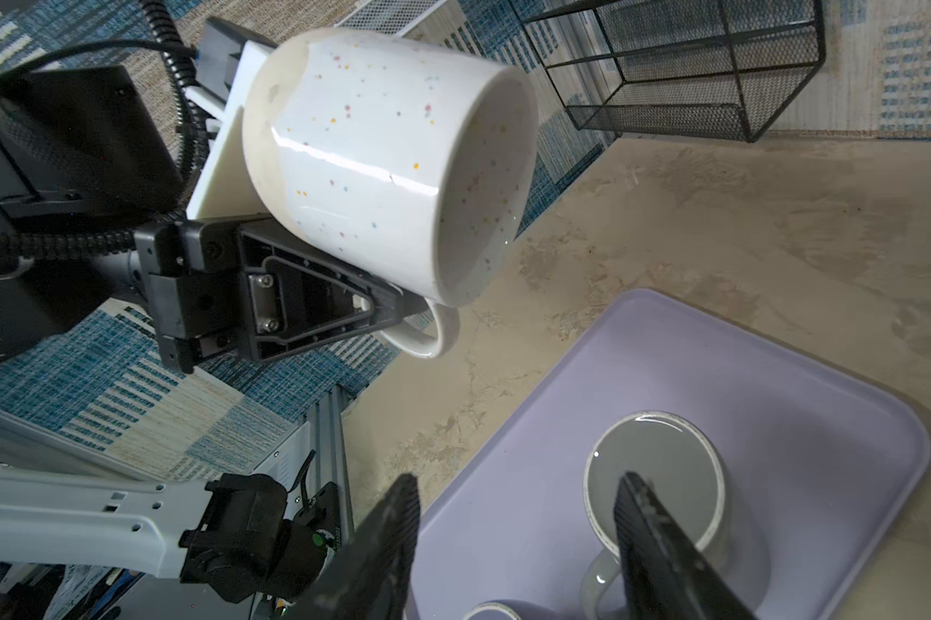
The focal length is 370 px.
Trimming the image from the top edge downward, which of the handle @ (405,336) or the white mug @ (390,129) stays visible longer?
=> The handle.
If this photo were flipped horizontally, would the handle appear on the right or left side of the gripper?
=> Right.
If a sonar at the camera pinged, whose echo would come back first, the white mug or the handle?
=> The white mug.
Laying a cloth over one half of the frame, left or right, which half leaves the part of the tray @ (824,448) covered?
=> Right.
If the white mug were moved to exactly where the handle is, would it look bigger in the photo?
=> No.
